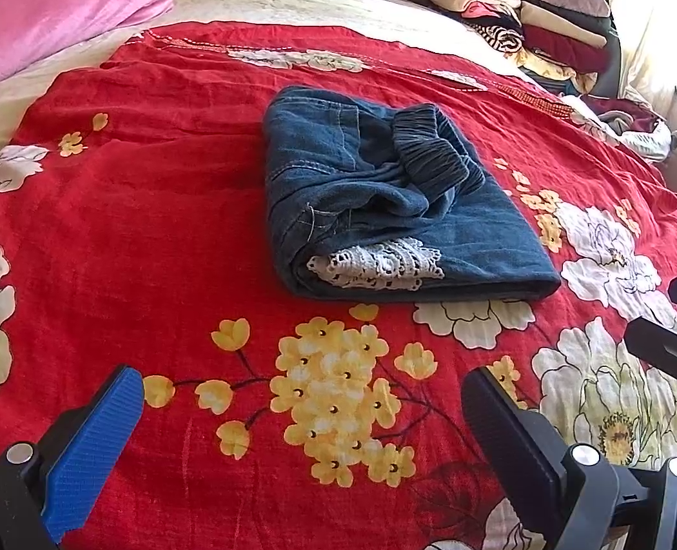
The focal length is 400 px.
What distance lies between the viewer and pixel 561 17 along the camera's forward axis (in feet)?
4.45

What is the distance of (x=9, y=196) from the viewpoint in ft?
0.64

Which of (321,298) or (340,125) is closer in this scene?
(321,298)

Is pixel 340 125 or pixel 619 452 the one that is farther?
pixel 340 125

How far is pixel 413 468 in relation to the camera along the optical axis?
170 mm

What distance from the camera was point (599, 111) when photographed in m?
1.38

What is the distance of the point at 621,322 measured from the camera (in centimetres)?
25.0

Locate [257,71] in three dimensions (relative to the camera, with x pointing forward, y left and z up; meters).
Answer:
(0.389, 0.086, 0.224)

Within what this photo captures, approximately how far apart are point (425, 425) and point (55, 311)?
198 millimetres

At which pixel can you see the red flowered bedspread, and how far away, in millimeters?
[152, 236], 213 millimeters

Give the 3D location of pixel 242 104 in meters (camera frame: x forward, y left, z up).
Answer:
(0.337, 0.088, 0.160)

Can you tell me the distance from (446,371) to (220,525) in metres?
0.14

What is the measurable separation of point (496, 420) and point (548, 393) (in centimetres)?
14.3

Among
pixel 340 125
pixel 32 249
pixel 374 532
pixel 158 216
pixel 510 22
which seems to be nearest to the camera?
pixel 374 532

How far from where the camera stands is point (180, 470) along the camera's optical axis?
0.15 meters

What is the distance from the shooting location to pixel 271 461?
0.521 ft

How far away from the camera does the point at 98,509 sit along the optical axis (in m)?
0.12

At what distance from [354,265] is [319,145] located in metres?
0.09
